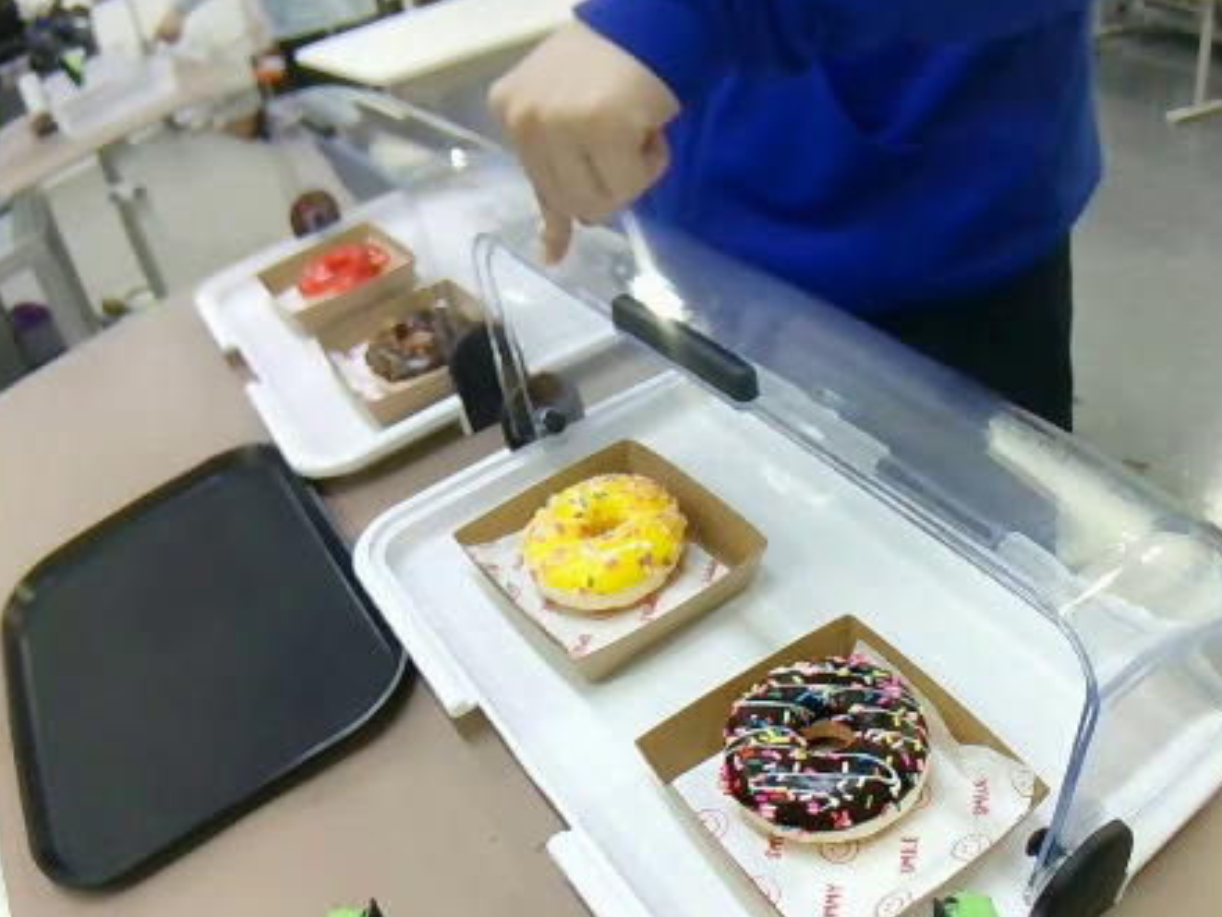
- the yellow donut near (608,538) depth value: 55 cm
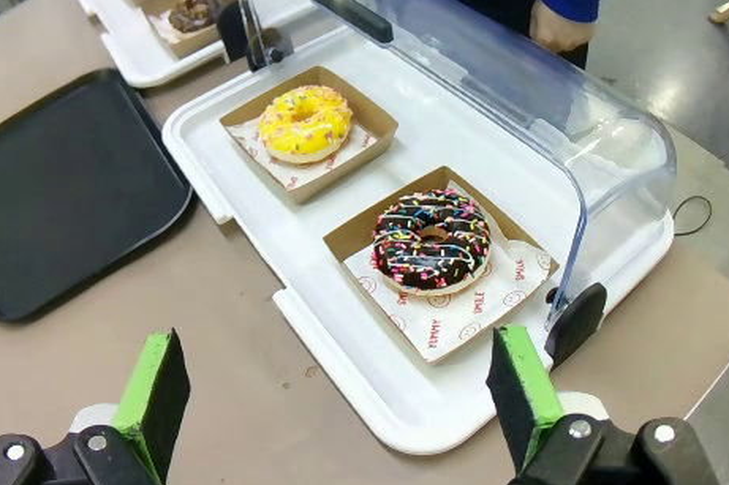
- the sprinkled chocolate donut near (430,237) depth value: 44 cm
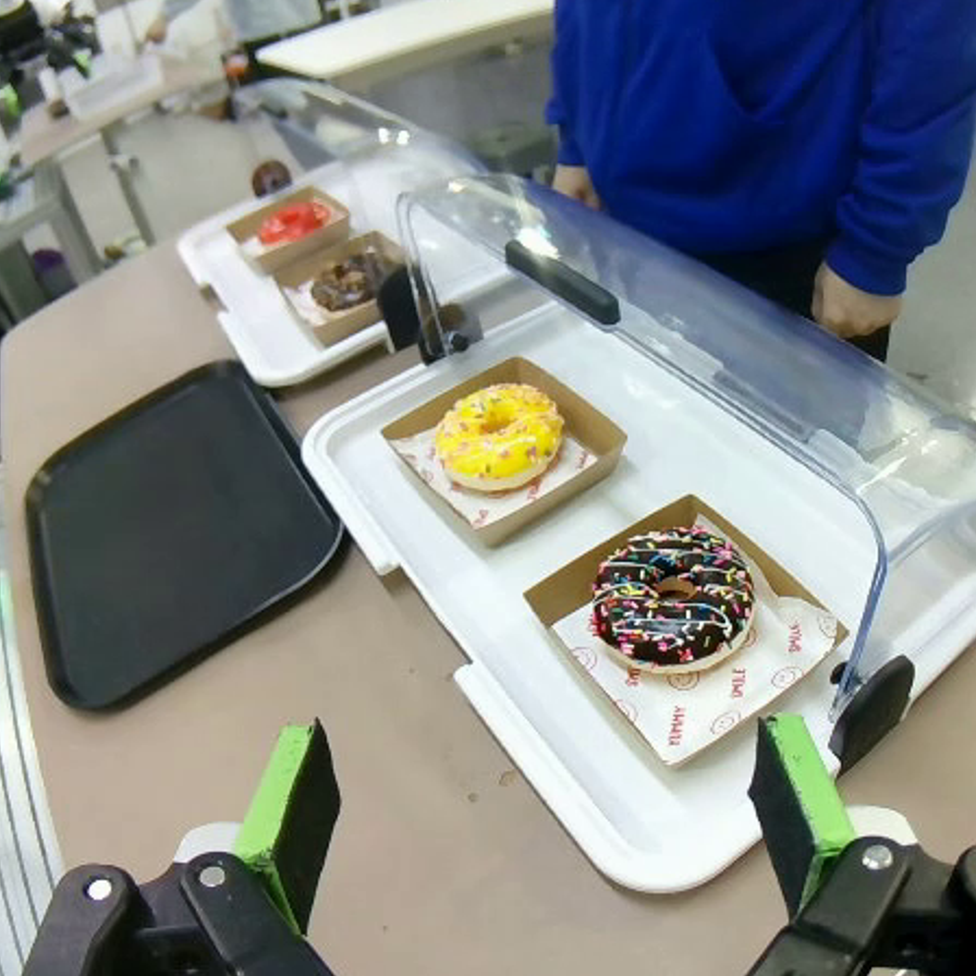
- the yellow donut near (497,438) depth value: 55 cm
